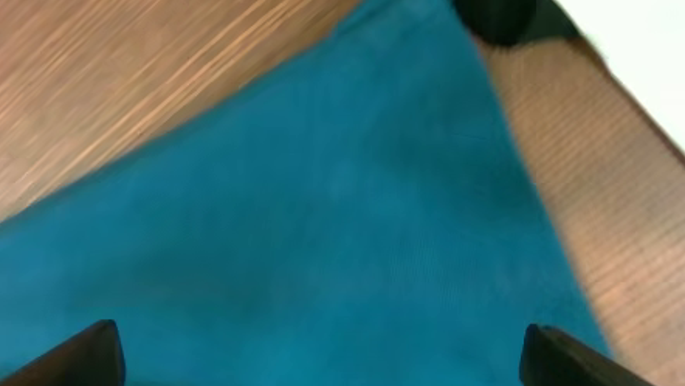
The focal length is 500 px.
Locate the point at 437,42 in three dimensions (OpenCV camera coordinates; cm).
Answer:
(3.1, -4.9, 16.3)

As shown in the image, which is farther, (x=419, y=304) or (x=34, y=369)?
(x=419, y=304)

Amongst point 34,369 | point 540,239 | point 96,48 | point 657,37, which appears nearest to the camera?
point 34,369

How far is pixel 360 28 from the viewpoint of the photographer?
0.167m

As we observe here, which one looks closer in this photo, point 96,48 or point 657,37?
point 657,37

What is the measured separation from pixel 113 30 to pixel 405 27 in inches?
4.24

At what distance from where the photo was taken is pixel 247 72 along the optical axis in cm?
17.5

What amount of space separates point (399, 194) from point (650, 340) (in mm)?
90

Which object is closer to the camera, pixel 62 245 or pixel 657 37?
pixel 657 37

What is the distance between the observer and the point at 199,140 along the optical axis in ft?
0.590

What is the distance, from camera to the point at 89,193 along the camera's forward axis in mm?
189

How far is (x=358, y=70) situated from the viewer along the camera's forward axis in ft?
0.552

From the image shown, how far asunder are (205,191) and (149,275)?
0.128 ft

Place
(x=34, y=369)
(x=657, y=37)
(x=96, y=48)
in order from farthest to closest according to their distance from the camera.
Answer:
(x=96, y=48)
(x=657, y=37)
(x=34, y=369)

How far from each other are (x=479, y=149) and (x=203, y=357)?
12.3 centimetres

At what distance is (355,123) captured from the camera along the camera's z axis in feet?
0.558

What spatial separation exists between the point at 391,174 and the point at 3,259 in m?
0.157

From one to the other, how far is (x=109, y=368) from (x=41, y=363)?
0.66 inches

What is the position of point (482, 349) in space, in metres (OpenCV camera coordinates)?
(0.046, 0.051, 0.170)

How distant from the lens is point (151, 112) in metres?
0.183

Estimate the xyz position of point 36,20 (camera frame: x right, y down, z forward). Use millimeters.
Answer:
(-118, -66, 187)

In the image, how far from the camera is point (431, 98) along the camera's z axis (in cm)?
16.5

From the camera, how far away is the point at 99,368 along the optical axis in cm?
8.5
